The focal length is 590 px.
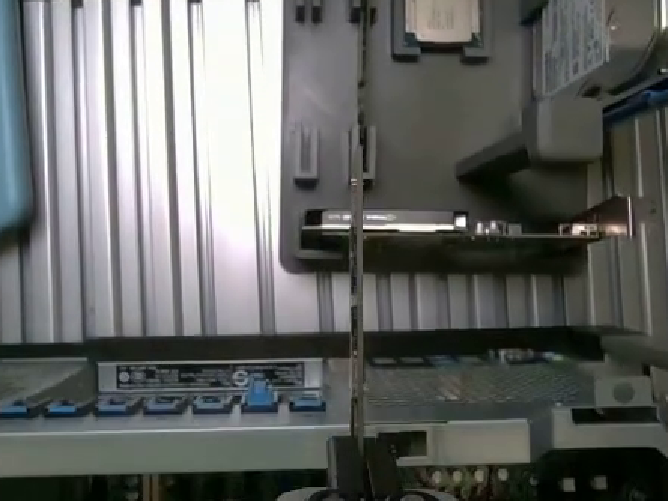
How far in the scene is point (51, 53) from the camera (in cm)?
38.9

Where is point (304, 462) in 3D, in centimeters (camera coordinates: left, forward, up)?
(1.1, 22.6, -8.0)

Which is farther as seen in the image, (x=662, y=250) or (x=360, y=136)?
(x=662, y=250)

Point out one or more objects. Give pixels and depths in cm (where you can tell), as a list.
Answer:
- square CPU (444,9): 38.4 cm
- ram (357,318)
- hard drive (607,9): 29.9 cm

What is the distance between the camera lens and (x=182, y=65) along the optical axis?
39.7 centimetres

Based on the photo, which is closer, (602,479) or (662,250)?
(602,479)

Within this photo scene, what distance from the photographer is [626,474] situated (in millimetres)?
370

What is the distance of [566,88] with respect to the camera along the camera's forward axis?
34.3cm

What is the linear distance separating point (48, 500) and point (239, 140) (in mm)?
242

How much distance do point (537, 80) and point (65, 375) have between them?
34.1 centimetres

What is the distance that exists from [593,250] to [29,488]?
37.0 centimetres

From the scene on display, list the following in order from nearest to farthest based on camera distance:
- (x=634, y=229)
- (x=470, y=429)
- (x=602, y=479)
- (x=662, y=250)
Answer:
(x=470, y=429) < (x=634, y=229) < (x=602, y=479) < (x=662, y=250)

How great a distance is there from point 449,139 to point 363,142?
0.199 ft

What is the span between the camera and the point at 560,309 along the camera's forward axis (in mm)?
409

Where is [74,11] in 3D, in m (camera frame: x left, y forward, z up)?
(0.179, 0.394, 0.165)

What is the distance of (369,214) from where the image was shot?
321mm

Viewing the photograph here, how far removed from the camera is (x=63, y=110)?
1.276 feet

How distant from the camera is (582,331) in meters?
0.380
